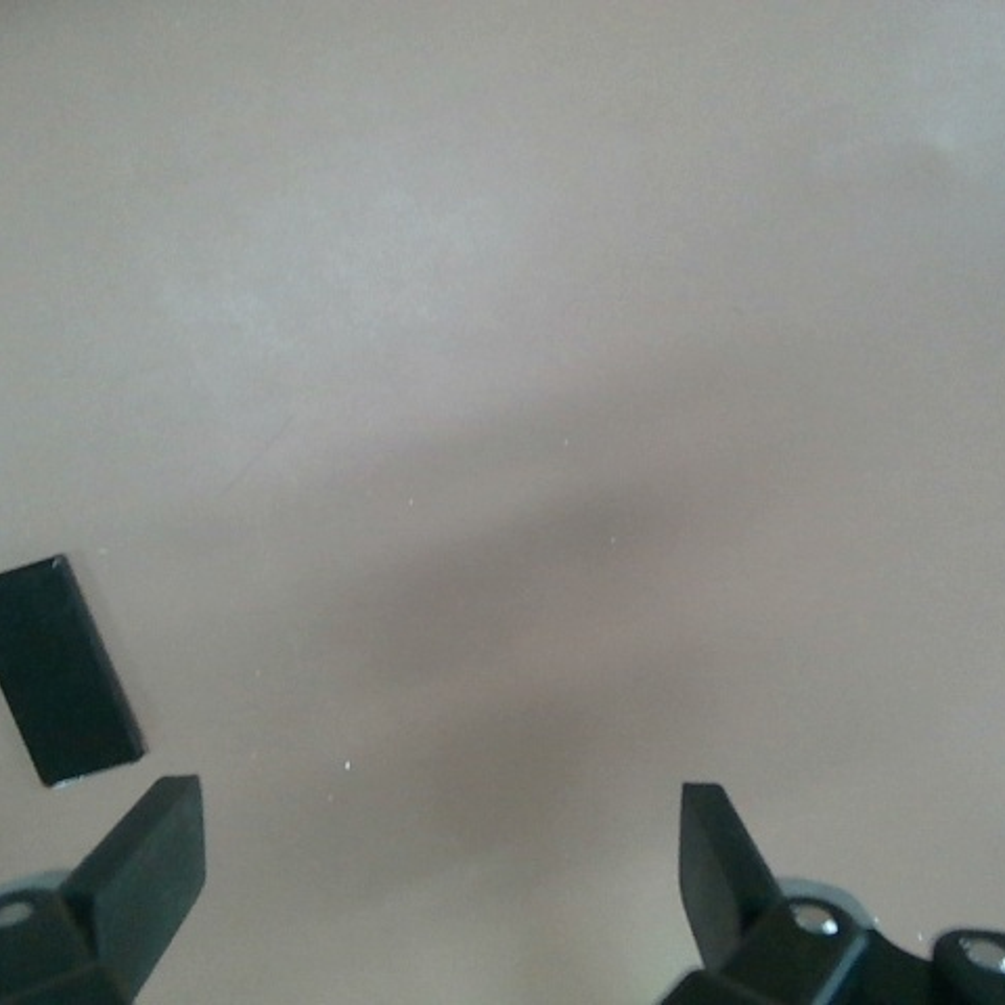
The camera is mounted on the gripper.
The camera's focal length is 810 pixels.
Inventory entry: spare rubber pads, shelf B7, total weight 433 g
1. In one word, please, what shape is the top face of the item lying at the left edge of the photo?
Rectangular
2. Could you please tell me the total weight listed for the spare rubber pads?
The listed total weight is 433 g.
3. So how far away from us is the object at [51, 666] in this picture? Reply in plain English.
The object at [51, 666] sits 559 mm from the camera.
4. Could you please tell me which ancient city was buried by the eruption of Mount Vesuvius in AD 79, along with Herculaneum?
Pompeii
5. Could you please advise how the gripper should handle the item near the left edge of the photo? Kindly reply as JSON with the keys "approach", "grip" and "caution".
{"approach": "Move left until the whole item is in view, then line the open jaws up with its two long sides.", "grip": "Close gently across the narrower width, near the middle.", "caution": "Part of the item is out of frame, so check its full outline before grasping."}
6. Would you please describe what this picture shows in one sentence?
Two dark gripper fingers reach in from the bottom of the view over a plain greyish-beige surface with a few tiny light specks, and a flat black rectangular object lies partly out of frame at the left.
